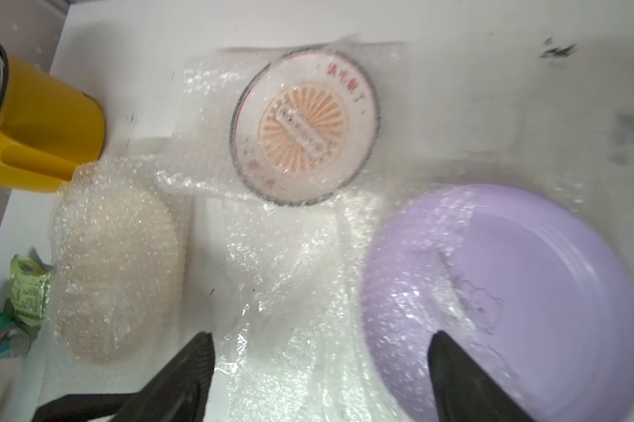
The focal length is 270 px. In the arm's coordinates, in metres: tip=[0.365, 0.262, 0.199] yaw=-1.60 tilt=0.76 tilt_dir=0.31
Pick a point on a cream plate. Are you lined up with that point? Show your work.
Cream plate: at (118, 270)
Spot straight below the gripper: (379, 293)
Gap right in the picture: about -0.299 m
Gap up in the picture: about 0.016 m
Picture right, in the arm's axes = (cos(yaw), sin(yaw)) = (cos(-1.60), sin(-1.60)) = (-0.029, -1.000)
Picture up, in the arm's axes = (-sin(yaw), cos(yaw)) = (1.000, -0.029)
Move = gap right * picture right + gap up * picture up = -0.299 * (-0.029, -1.000) + 0.016 * (1.000, -0.029) = (0.025, 0.299) m
New position = tip + move = (0.365, 0.262) + (0.025, 0.299) = (0.390, 0.561) m
Length of the move = sqrt(0.025^2 + 0.299^2) = 0.300 m
Lined up (within 0.02 m)? 0.300 >= 0.02, so no
